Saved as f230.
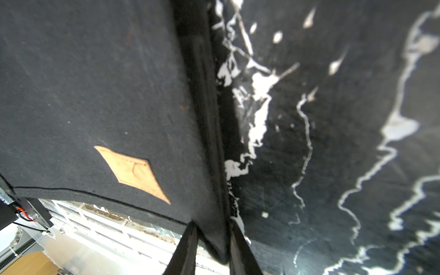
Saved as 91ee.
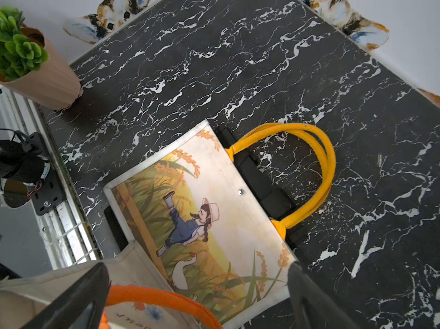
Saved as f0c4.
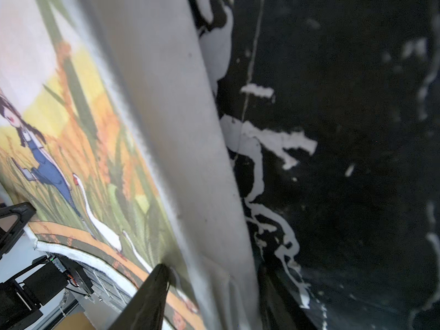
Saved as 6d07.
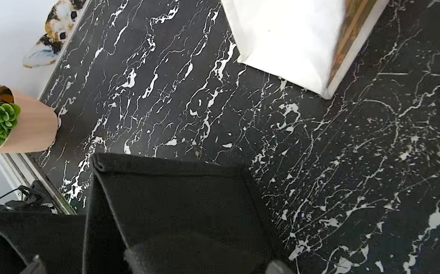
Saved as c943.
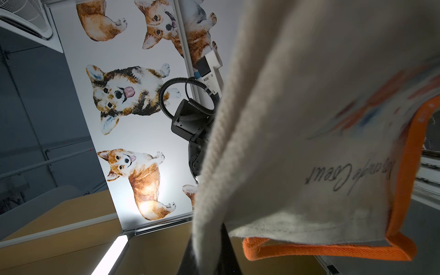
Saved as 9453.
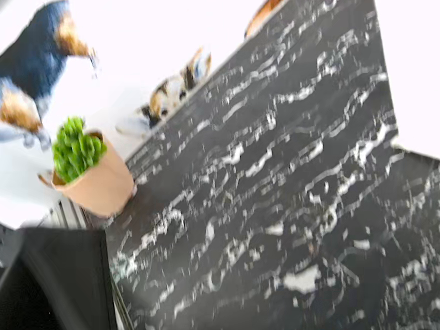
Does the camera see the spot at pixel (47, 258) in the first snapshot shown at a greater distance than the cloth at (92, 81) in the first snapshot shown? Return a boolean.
true
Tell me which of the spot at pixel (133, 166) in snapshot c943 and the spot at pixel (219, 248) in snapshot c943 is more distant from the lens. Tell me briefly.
The more distant is the spot at pixel (133, 166) in snapshot c943.
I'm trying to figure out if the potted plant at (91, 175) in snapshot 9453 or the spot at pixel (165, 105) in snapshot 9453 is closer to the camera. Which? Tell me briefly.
The potted plant at (91, 175) in snapshot 9453, it seems.
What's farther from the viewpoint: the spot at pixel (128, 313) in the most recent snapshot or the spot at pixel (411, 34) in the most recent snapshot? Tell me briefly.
The spot at pixel (128, 313) in the most recent snapshot lies farther out.
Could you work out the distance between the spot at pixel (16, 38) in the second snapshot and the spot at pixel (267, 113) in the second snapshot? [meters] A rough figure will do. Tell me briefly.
That's roughly 0.50 m.
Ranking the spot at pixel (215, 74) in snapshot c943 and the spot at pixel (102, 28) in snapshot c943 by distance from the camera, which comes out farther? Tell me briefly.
That would be the spot at pixel (102, 28) in snapshot c943.
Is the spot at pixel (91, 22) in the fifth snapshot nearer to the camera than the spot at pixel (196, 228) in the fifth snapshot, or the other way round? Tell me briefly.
The spot at pixel (196, 228) in the fifth snapshot is nearer the lens.
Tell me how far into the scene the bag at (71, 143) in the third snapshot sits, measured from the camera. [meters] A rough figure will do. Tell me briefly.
That's 0.08 m.
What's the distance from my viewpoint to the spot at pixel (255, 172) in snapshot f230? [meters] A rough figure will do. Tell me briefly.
Maybe 0.07 m.
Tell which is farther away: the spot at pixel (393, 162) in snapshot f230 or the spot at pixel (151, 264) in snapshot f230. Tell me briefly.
The spot at pixel (151, 264) in snapshot f230 is deeper.
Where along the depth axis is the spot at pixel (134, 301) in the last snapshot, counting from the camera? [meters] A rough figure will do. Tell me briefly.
It's roughly 0.51 m from the lens.
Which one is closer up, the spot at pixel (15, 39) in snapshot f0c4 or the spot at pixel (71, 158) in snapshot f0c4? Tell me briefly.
the spot at pixel (15, 39) in snapshot f0c4
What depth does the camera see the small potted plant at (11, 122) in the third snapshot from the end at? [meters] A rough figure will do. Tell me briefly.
About 0.40 m.
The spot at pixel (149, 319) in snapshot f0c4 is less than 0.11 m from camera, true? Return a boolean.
true
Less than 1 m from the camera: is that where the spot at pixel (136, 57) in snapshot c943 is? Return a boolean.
true
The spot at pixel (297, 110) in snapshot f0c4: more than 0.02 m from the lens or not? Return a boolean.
true
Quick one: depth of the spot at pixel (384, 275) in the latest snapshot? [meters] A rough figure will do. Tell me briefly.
0.40 m, roughly.
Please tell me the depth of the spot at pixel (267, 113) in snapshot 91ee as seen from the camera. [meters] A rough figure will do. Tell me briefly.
The spot at pixel (267, 113) in snapshot 91ee sits about 0.42 m away.
